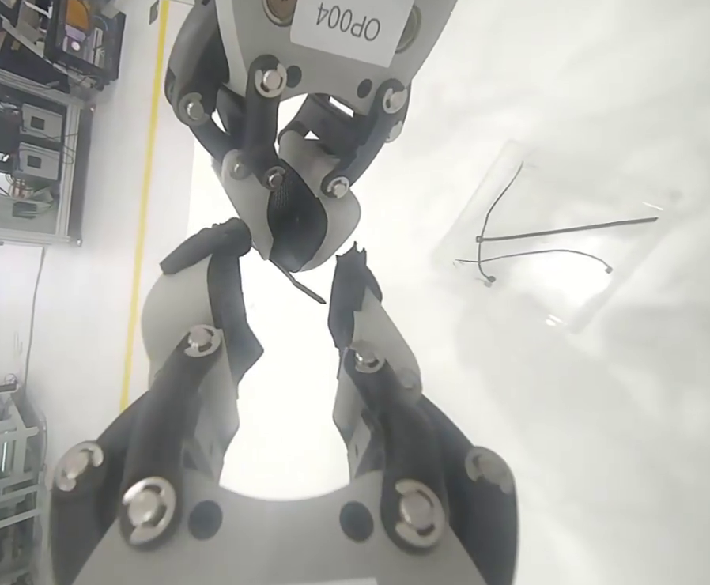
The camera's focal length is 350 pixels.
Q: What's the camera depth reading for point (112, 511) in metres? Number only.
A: 0.059
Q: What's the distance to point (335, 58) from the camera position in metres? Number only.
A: 0.096
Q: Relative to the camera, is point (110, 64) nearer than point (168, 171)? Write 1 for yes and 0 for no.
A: 0
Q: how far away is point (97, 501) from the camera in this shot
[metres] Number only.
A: 0.058
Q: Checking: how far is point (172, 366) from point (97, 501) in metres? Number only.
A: 0.030
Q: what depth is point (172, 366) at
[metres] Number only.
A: 0.080
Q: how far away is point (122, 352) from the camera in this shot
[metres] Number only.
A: 2.066
